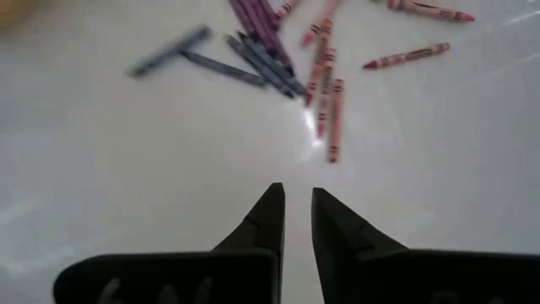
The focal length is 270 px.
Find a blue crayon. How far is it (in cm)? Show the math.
Location: (199, 34)
Edges: (132, 75), (208, 28)
Span in pixels = sqrt((208 - 132)^2 + (75 - 28)^2) = 89 px
Real span: about 9.4 cm
Depth = focal length * real span / span in pixels = 270 * 9.4 / 89 = 28.5 cm
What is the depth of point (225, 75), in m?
0.281
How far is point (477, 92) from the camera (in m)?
0.267
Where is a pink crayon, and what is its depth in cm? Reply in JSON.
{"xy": [443, 13], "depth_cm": 28.6}
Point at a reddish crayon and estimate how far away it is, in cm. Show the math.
Location: (435, 50)
Edges: (364, 67), (450, 46)
Span in pixels = sqrt((450 - 364)^2 + (67 - 46)^2) = 89 px
Real span: about 9.4 cm
Depth = focal length * real span / span in pixels = 270 * 9.4 / 89 = 28.5 cm
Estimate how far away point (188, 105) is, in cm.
27.7
